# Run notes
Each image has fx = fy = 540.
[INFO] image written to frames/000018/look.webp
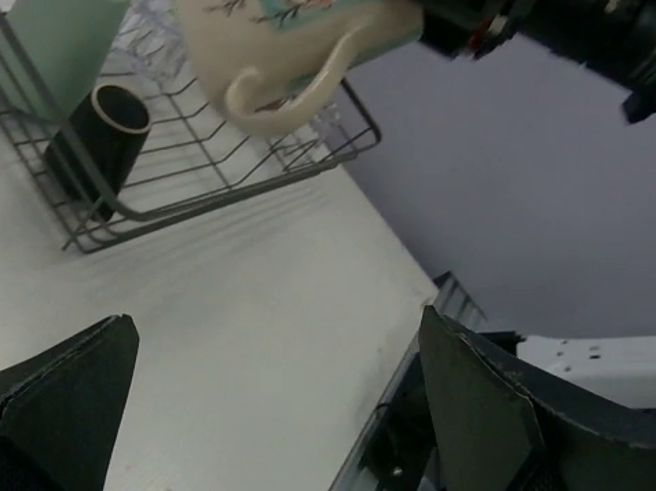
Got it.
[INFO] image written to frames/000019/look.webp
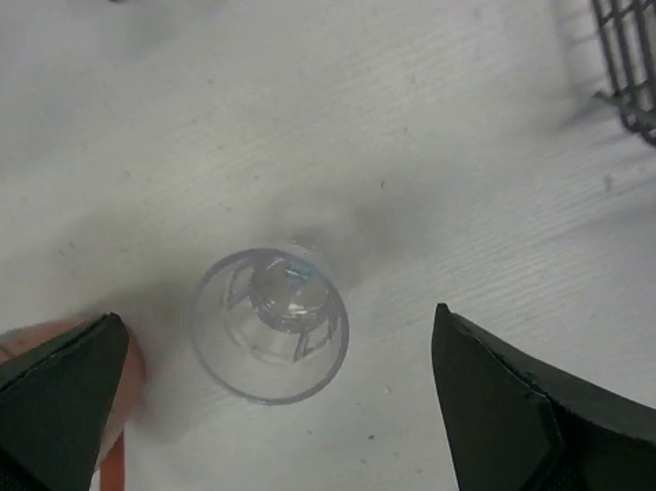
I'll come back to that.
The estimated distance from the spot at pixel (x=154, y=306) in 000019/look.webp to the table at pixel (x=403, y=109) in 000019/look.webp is 162 mm.
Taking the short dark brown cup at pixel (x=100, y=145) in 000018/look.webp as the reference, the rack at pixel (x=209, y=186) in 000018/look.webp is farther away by 177 mm.
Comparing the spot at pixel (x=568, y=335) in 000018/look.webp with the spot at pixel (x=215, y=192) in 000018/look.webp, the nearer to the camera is the spot at pixel (x=215, y=192) in 000018/look.webp.
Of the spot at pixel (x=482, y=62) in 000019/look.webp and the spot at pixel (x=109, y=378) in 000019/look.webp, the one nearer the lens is the spot at pixel (x=109, y=378) in 000019/look.webp.
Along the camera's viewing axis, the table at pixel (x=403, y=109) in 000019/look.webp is 249 mm out.
